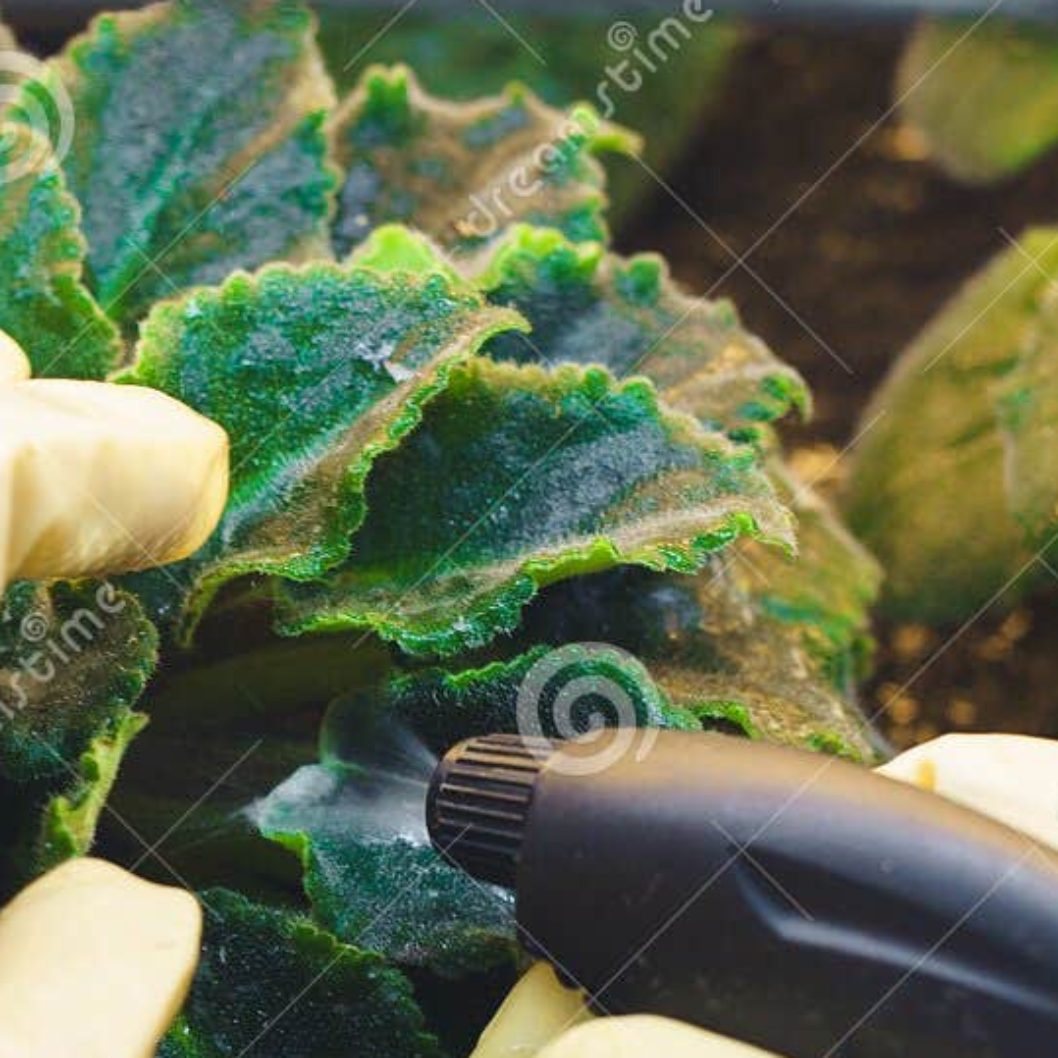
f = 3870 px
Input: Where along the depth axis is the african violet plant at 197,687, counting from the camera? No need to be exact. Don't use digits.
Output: Fifty-six centimetres.
